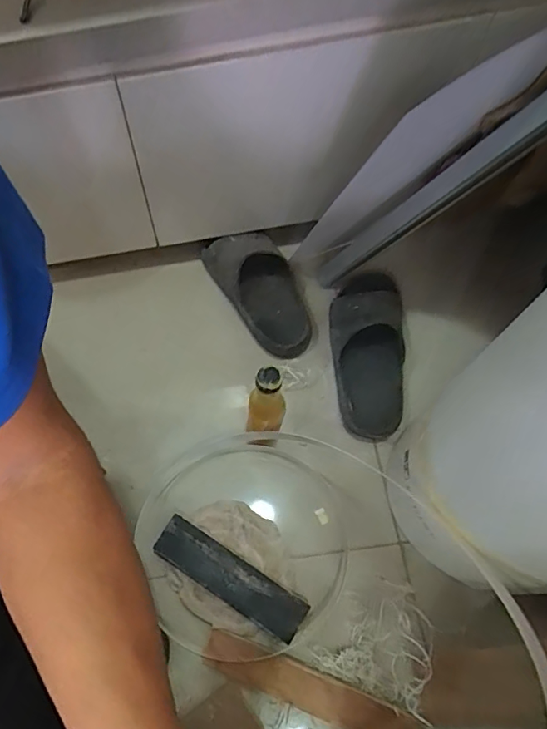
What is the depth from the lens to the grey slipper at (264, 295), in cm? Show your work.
Edge pixels: (222, 237), (304, 352)
Real span parallel to the image plane ≈ 23.1 cm
Apparent span = sqrt((304 - 222)^2 + (352 - 237)^2) = 141 px
Focal length ≈ 500 px
Depth = focal length * real span / apparent span = 500 * 23.1 / 141 = 81.9 cm
